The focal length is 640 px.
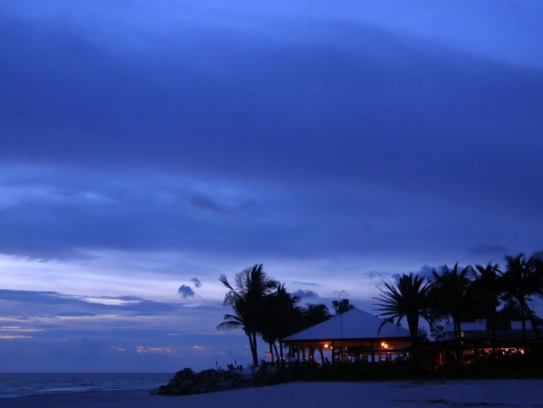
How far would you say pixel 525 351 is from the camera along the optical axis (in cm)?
3321

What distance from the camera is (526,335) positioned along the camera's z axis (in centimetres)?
4078

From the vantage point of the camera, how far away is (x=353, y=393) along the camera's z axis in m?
22.0

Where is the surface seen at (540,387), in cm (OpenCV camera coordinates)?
(869, 592, 2058)

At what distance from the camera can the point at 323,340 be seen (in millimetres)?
34589

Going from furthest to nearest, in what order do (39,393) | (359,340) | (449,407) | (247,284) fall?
(39,393) → (247,284) → (359,340) → (449,407)

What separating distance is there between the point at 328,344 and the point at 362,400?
17.0m

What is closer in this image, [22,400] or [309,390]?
[309,390]

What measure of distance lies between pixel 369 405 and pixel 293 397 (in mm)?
5279

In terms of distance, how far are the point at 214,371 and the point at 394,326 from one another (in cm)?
1128

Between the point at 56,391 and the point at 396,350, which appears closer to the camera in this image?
the point at 396,350

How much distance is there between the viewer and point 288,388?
89.2 feet

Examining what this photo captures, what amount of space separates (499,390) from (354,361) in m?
13.3

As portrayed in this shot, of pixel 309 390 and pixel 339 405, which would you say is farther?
pixel 309 390

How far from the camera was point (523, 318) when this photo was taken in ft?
114

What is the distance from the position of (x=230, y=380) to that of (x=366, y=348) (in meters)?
11.7

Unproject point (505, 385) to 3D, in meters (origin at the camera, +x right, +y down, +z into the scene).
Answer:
(8.12, 6.29, 22.15)

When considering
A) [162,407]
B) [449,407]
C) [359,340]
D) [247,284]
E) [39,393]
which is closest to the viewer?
[449,407]

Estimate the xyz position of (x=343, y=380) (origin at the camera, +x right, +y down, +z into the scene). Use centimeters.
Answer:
(339, 834, 3018)

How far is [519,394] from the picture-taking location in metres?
18.6

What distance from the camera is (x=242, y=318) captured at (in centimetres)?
4170

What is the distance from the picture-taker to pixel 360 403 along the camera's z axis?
18326 mm

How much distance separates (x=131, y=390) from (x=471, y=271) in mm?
30661
